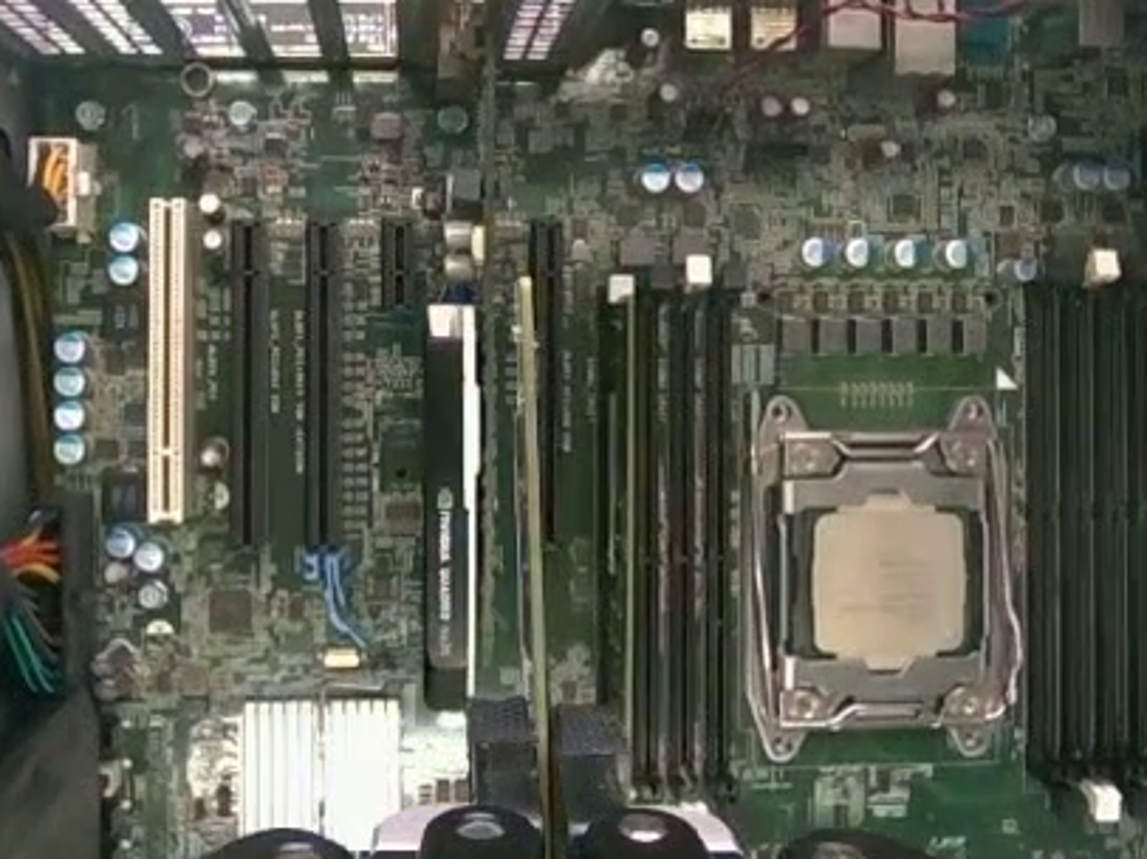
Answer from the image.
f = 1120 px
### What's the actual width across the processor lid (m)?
About 0.044 meters across.

